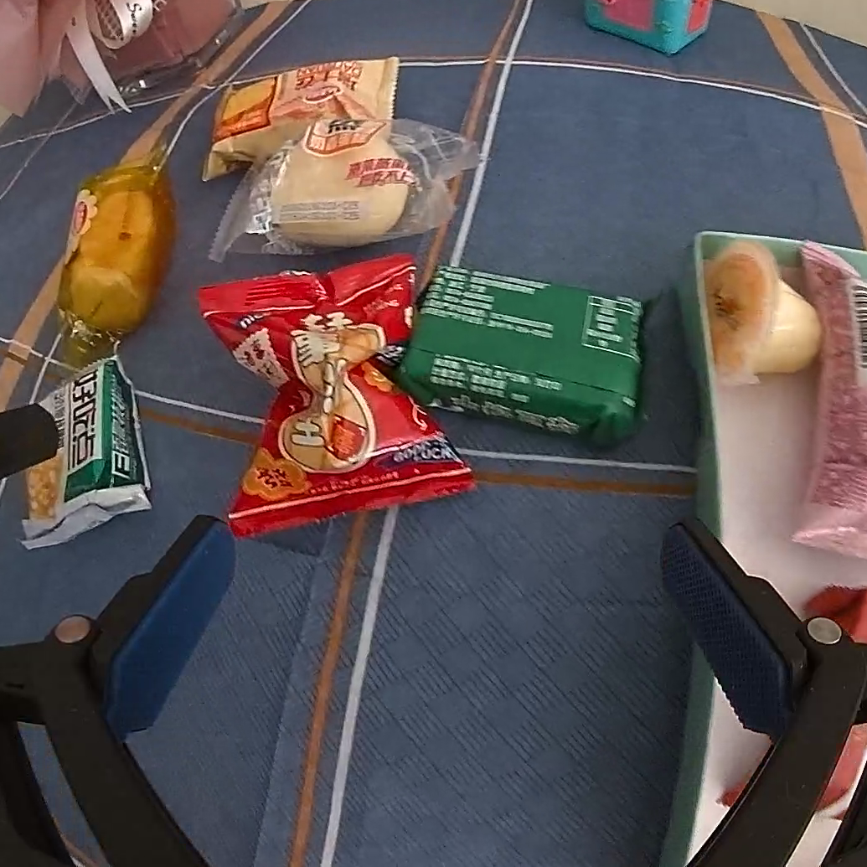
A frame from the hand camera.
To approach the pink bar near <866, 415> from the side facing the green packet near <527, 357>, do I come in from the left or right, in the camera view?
left
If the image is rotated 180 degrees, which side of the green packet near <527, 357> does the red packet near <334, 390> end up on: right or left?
right
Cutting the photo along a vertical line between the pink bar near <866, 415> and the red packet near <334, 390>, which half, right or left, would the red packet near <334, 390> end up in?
left
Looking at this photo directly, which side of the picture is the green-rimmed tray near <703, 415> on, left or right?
right
